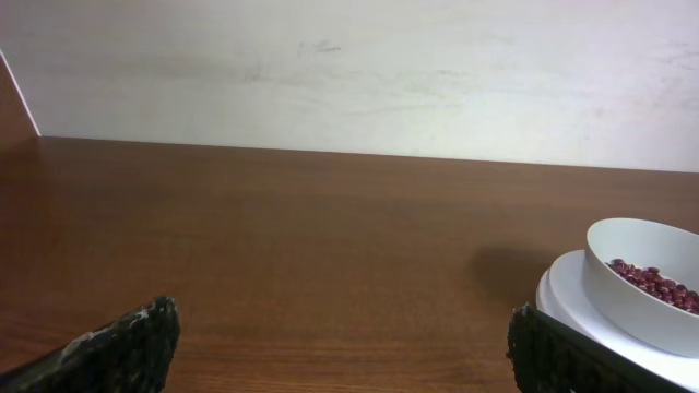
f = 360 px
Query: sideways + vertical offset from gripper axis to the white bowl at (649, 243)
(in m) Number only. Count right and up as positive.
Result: [0.265, -0.101]
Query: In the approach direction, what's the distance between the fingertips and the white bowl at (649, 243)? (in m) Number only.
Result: 0.191
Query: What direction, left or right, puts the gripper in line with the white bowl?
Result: right
